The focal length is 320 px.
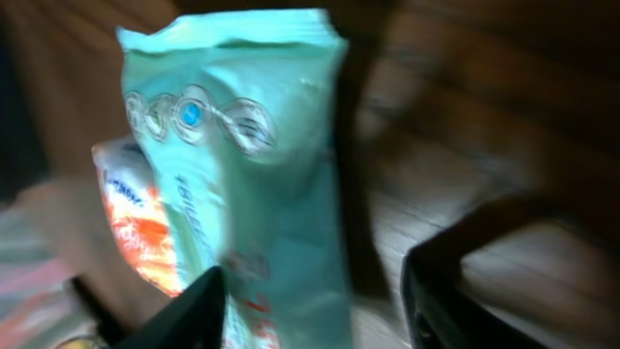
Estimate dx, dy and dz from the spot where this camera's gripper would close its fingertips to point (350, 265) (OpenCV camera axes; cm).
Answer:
(1.5, -0.4, 1.2)

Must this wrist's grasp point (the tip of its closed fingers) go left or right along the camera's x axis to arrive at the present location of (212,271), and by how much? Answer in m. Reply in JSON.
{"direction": "left", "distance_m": 0.025}

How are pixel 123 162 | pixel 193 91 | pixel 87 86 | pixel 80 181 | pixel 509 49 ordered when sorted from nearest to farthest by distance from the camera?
pixel 509 49 → pixel 193 91 → pixel 123 162 → pixel 87 86 → pixel 80 181

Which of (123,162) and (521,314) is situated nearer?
(521,314)

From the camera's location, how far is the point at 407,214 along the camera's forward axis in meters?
0.09

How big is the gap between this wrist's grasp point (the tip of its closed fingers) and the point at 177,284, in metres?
0.07

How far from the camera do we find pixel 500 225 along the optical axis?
72 millimetres

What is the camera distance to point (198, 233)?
0.10 m

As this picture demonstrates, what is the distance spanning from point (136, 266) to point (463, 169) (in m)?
0.15

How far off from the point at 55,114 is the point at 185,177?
0.23 m

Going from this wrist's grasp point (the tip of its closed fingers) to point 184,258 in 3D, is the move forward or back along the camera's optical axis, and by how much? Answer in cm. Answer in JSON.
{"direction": "forward", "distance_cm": 2.5}

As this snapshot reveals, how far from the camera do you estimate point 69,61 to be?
0.621 feet

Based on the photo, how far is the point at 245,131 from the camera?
0.08 metres

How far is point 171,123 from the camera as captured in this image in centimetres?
9.0

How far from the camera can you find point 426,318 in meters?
0.07

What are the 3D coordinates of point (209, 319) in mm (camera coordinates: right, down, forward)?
(-25, 37, 79)

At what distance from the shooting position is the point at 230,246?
0.09m

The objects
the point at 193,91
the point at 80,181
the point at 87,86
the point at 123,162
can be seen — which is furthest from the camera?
the point at 80,181

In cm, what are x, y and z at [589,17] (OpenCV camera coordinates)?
(4.7, -2.6, 5.2)

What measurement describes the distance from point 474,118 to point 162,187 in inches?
3.82

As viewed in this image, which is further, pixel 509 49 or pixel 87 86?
pixel 87 86

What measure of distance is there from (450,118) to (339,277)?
2.15 inches

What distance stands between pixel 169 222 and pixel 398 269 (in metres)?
0.08

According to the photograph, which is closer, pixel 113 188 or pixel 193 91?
pixel 193 91

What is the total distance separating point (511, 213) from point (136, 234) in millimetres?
142

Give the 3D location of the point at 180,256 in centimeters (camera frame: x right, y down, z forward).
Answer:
(-4.9, 3.2, 12.2)

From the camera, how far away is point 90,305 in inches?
18.07
